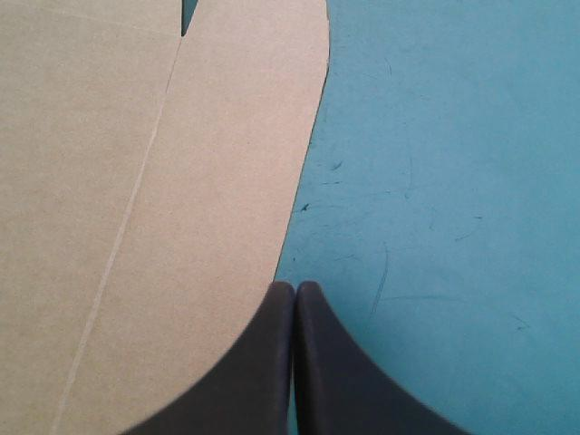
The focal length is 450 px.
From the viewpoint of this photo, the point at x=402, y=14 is 30 cm away.
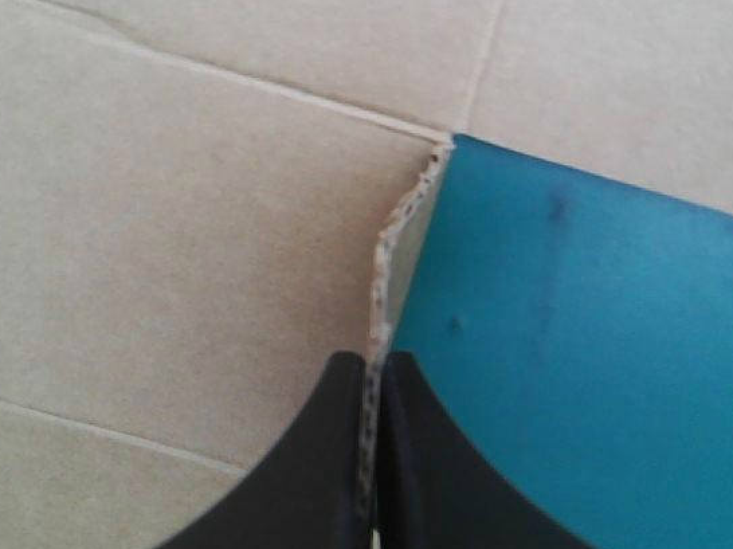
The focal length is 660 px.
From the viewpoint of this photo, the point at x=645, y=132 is 14 cm away.
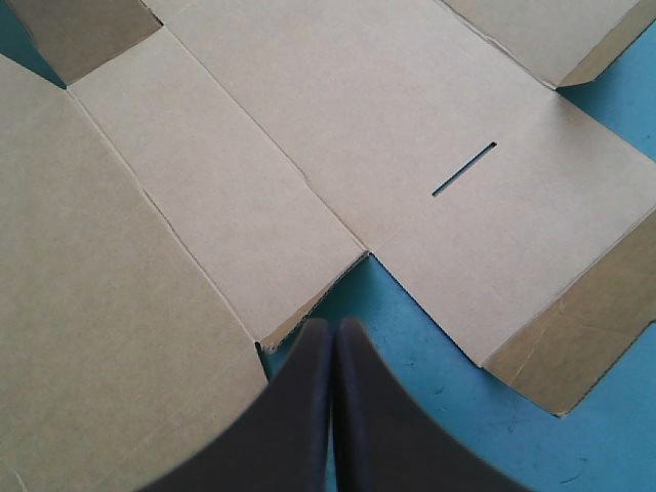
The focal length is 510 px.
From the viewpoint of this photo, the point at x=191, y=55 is 44 cm away.
